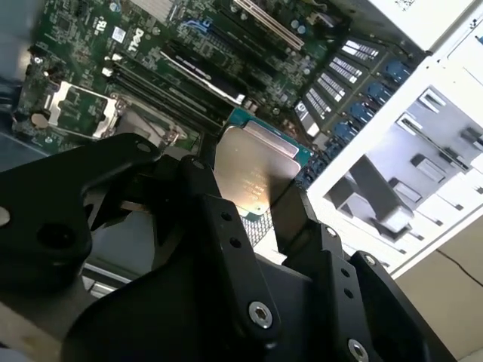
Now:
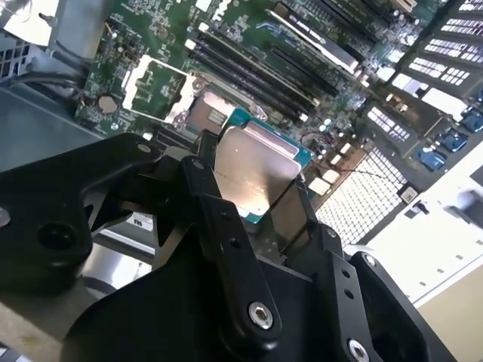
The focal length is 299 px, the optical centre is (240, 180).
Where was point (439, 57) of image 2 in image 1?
[322, 91]
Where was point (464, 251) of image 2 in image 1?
[388, 258]
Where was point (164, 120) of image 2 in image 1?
[91, 136]
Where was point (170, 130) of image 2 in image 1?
hidden
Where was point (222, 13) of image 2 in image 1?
[136, 45]
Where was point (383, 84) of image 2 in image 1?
[288, 109]
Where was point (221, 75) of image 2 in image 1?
[141, 98]
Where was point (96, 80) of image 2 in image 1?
[28, 99]
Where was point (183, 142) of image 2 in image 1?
hidden
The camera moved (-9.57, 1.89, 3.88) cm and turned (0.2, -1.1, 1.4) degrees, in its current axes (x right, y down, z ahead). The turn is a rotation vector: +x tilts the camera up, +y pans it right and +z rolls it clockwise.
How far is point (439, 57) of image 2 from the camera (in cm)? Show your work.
Match in image 1: (322, 91)
Lens distortion: small
Corrected for the turn = (322, 91) rotated by (-0.2, 1.1, -1.4) degrees = (326, 90)
Disparity in x = 326 - 439 = -113 px
Pixels from centre = 326 - 240 = 86 px
Depth = (focal length · move right - pixels from centre · move ahead) / disparity = (299 · (-9.57) - 86 · 3.88) / (-113) = (-2861.43 - 333.68) / (-113) = -3195.11 / (-113) = 28.3 cm
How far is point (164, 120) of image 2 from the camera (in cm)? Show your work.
Match in image 1: (91, 136)
Lens distortion: small
Corrected for the turn = (91, 136) rotated by (-0.2, 1.1, -1.4) degrees = (97, 141)
Disparity in x = 97 - 164 = -67 px
Pixels from centre = 97 - 240 = -143 px
Depth = (focal length · move right - pixels from centre · move ahead) / disparity = (299 · (-9.57) - (-143) · 3.88) / (-67) = (-2861.43 - (-554.84)) / (-67) = -2306.59 / (-67) = 34.4 cm
